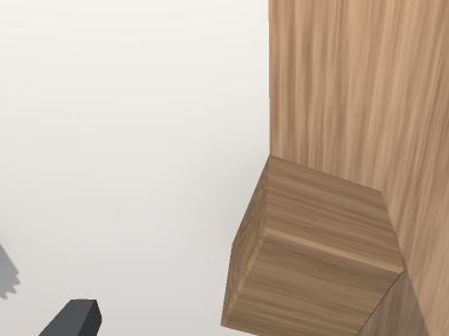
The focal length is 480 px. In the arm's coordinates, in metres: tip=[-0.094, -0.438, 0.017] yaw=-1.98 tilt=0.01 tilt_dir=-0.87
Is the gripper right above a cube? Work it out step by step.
Cube: at (309, 259)
Spot straight below the gripper: (284, 264)
Offset right in the image ≈ 0.008 m
Offset up in the image ≈ 0.002 m
Image right, in the arm's axes = (cos(yaw), sin(yaw)) = (cos(-1.98), sin(-1.98)) = (-0.398, -0.917)
Image up, in the arm's axes = (-sin(yaw), cos(yaw)) = (0.917, -0.398)
Move = offset right × image right + offset up × image up = 0.008 × (-0.398, -0.917) + 0.002 × (0.917, -0.398) = (-0.001, -0.008) m
New position = tip + move = (-0.094, -0.438) + (-0.001, -0.008) = (-0.095, -0.446) m
Length of the move = √((-0.001)² + (-0.008)²) = 0.008 m
Lined up (within 0.02 m)? 0.008 < 0.02, so yes
